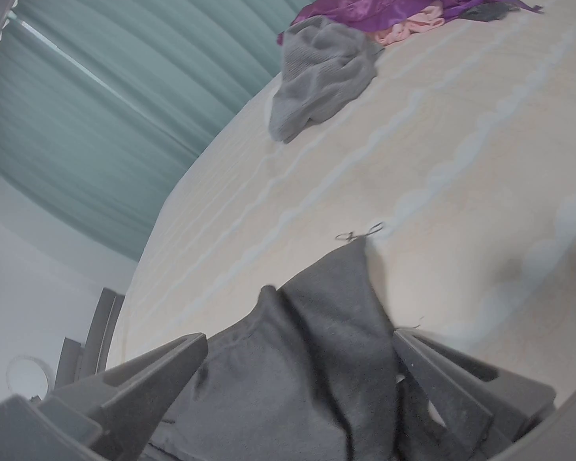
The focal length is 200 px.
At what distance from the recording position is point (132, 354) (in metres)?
0.366

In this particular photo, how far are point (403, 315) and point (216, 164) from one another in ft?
2.087

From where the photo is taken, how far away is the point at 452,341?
0.068m

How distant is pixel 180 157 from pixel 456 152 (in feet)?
5.695

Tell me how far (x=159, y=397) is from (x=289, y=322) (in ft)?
0.267

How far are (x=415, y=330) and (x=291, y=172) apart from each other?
0.199 m

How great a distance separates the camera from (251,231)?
23.1 cm

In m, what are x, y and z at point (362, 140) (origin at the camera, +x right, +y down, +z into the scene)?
(0.069, -0.084, 0.175)

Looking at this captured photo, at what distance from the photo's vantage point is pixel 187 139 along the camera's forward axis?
1.371 meters

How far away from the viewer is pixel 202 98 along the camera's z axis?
119.8 cm

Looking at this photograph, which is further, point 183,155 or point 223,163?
point 183,155

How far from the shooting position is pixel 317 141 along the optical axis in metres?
0.232

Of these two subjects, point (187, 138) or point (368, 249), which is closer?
point (368, 249)

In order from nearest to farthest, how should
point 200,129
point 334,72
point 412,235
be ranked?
point 412,235 < point 334,72 < point 200,129

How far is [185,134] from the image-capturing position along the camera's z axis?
134.5 cm

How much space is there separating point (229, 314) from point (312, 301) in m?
0.107

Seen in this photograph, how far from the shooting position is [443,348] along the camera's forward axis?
2.34 inches

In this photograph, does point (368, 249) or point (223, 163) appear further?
point (223, 163)

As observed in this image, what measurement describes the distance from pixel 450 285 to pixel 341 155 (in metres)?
0.146

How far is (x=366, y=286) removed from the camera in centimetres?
9.7

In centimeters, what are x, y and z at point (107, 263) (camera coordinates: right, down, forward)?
(-201.7, 35.0, 181.6)

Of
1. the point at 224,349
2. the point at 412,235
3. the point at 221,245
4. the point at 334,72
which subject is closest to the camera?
the point at 412,235

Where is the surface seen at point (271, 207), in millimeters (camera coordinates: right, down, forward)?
(-19, -26, 227)
